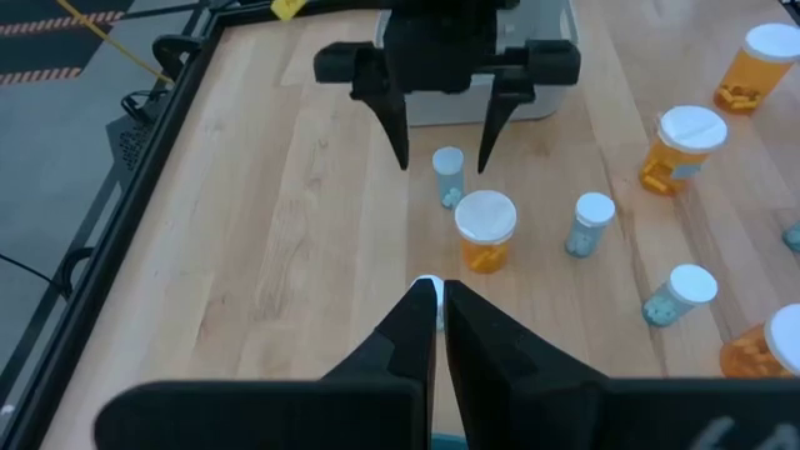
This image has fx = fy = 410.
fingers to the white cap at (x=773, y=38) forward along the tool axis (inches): 11.2
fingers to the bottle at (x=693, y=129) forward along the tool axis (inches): 8.7
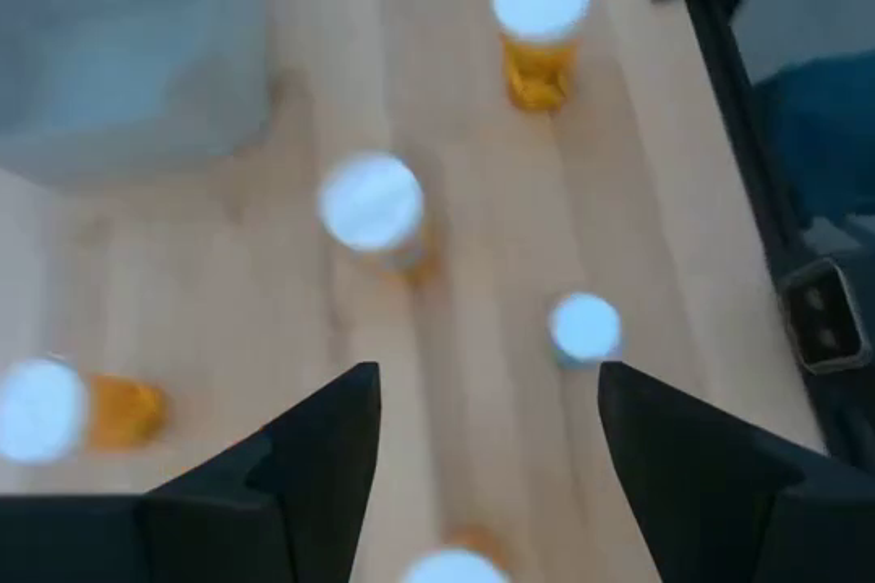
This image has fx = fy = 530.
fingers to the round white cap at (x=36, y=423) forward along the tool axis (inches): 3.9
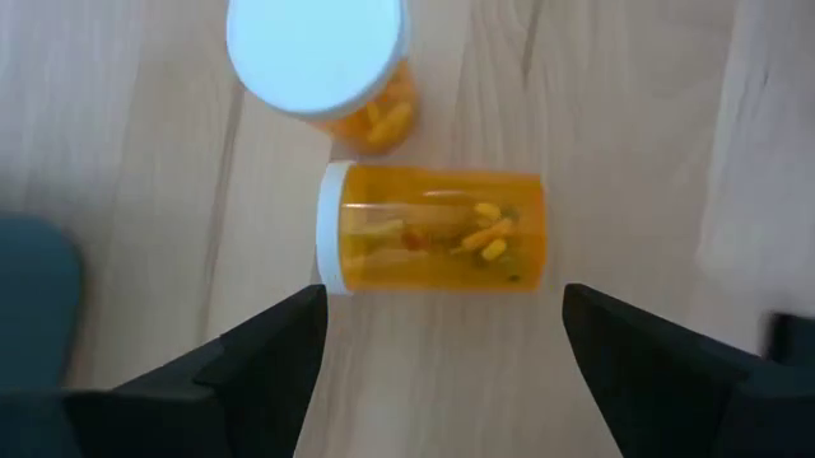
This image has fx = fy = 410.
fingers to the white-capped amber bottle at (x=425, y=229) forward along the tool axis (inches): 0.8
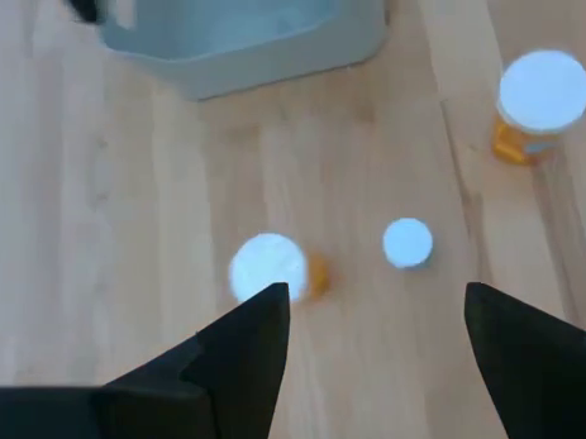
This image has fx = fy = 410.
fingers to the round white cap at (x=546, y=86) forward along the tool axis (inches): 5.1
